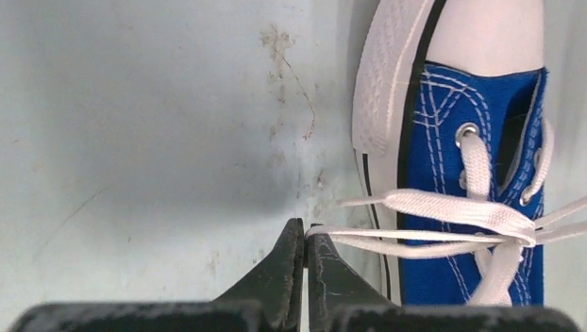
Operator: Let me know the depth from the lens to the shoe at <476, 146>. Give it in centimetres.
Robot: ~13.5 cm
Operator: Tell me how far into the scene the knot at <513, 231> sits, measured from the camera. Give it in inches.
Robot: ~5.7 in
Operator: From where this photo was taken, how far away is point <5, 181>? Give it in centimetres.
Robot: ~11.1 cm
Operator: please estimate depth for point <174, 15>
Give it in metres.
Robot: ~0.125 m
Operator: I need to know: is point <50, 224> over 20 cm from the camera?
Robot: no
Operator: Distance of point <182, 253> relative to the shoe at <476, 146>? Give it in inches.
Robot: ~4.2 in
